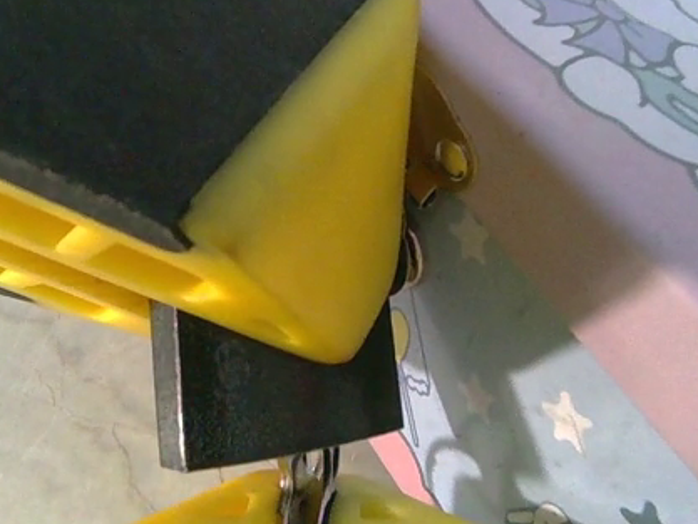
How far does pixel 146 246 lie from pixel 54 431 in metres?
0.103

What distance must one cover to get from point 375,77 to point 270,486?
5.4cm

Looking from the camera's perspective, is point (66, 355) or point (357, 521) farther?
point (66, 355)

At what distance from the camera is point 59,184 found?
0.038m

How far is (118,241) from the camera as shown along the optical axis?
0.044m

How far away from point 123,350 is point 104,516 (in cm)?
3.5

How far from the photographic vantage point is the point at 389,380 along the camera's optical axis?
0.085m

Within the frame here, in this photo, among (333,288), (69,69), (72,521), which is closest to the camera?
(69,69)

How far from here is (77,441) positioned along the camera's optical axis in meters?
0.129

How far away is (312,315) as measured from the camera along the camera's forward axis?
6.1 centimetres

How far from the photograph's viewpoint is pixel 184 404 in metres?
0.065

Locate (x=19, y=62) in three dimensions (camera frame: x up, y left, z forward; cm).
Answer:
(1.2, 1.9, 3.7)

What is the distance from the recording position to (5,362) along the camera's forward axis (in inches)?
5.34

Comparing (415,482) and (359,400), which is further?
(415,482)

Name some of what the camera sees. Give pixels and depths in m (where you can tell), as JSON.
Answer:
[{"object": "padlock", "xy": [268, 402], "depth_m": 0.072}, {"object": "brass hasp", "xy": [444, 156]}, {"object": "key", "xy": [303, 518], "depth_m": 0.081}]

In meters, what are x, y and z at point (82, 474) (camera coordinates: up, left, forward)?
(-0.042, 0.052, 0.125)

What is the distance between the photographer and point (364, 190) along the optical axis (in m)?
0.061
